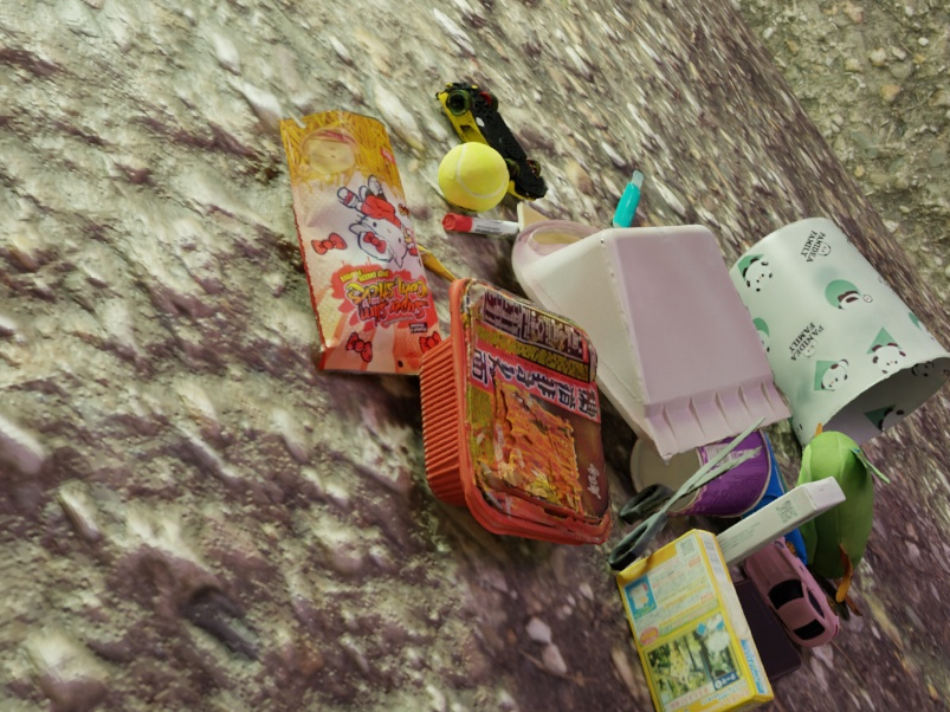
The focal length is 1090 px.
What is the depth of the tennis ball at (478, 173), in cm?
101.9
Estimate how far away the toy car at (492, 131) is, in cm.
112.6
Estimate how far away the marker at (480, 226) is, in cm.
105.0
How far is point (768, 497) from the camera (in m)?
1.086
